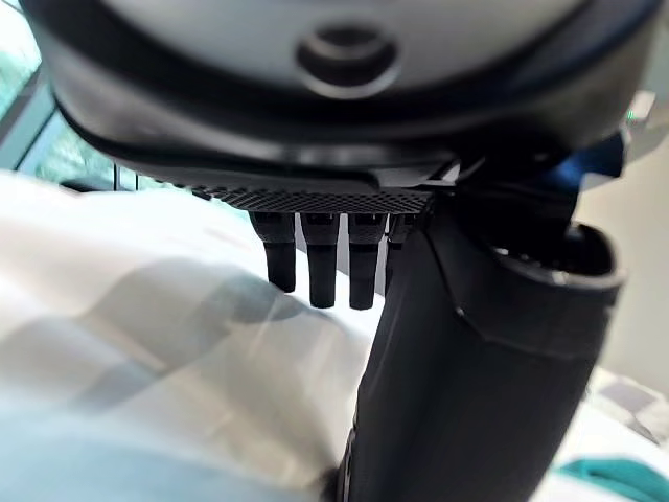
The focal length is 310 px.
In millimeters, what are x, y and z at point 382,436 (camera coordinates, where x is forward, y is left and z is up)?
(66, -7, -35)

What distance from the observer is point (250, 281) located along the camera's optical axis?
15.0 centimetres

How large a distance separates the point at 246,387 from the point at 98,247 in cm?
9.5

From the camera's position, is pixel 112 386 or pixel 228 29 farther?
pixel 112 386

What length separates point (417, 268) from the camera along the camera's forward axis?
0.197 feet

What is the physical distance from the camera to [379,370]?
0.068 m

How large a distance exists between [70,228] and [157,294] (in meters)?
0.057

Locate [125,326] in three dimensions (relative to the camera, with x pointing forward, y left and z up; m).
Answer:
(0.120, 0.086, -0.022)

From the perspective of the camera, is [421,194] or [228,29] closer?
[228,29]

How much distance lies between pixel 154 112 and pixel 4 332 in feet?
0.397

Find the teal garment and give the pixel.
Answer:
(616,481)

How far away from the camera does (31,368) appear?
0.117 metres

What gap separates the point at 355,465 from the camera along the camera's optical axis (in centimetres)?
7.7

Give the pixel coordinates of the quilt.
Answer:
(157,346)

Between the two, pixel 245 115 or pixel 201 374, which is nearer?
pixel 245 115

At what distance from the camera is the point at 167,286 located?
0.438 ft

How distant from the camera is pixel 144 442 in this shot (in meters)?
0.096

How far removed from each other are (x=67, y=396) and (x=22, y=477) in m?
0.050

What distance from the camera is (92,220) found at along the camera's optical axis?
151 mm
